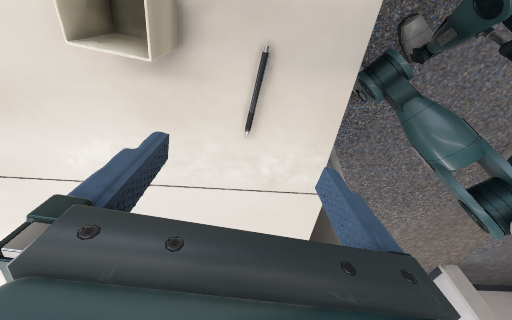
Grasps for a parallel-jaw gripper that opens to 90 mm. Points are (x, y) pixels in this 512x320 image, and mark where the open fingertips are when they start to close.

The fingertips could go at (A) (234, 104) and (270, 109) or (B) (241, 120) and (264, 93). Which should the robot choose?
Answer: A

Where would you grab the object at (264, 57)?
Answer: [[244, 88], [266, 102]]

